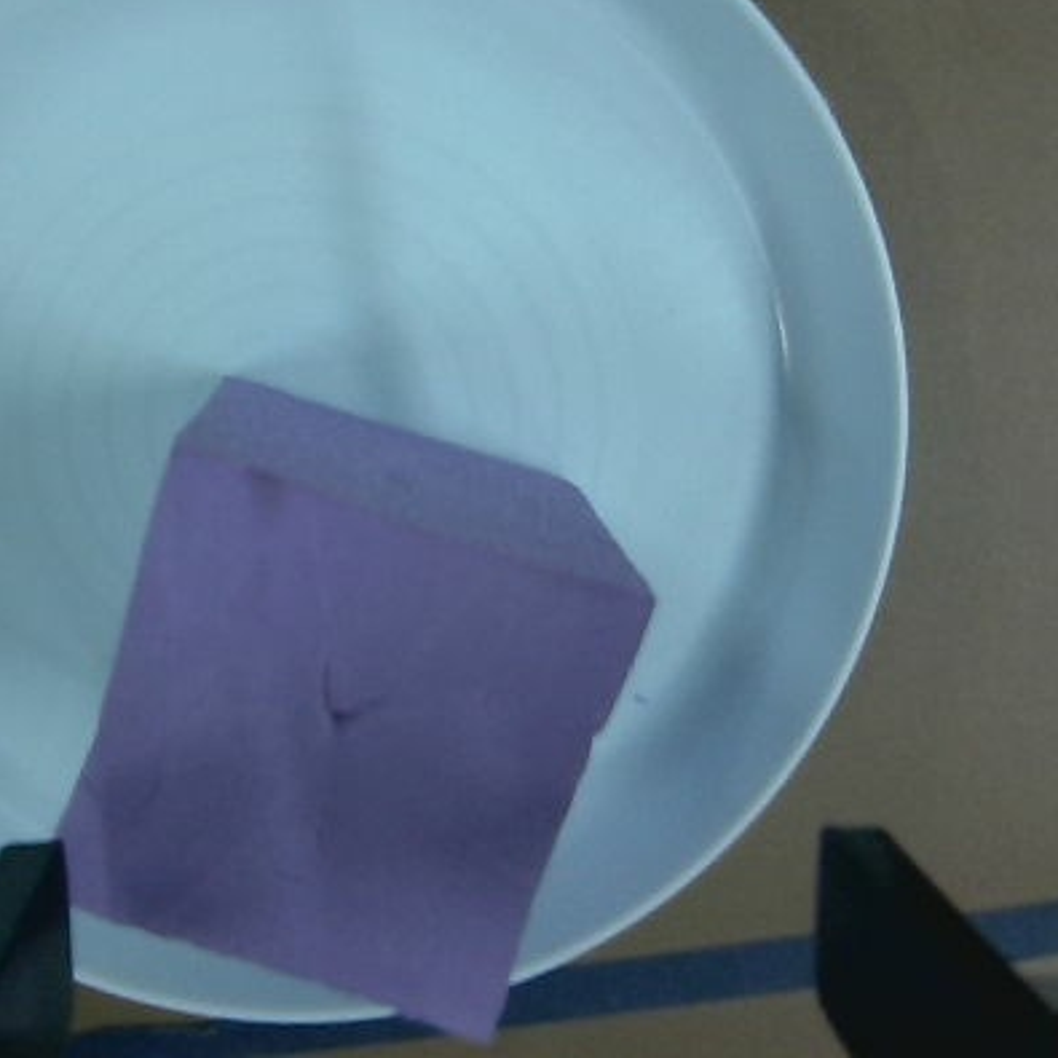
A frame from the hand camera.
camera-to-pale blue plate at (287, 95) distance:
8.0 in
the purple block at (352, 740) breadth:
2.4 in
Euclidean the pale blue plate at (287, 95)–the purple block at (352, 740):
4.1 in
